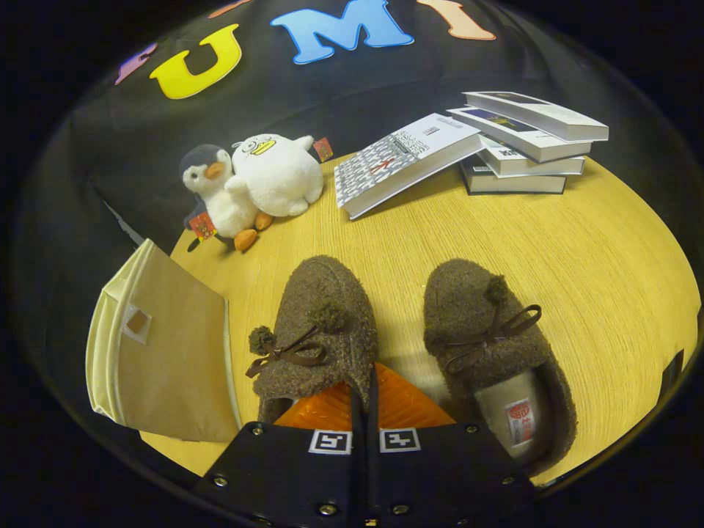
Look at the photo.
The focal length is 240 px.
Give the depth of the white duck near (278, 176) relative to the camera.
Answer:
roughly 36.3 centimetres
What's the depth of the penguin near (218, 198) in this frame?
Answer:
roughly 35.9 centimetres
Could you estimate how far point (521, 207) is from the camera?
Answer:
roughly 26.1 centimetres
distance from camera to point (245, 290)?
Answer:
roughly 35.9 centimetres
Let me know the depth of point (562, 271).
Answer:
roughly 18.3 centimetres
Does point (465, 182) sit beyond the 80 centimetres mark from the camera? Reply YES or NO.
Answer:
NO
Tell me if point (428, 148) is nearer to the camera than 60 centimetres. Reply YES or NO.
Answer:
YES
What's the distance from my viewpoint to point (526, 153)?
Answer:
roughly 21.8 centimetres
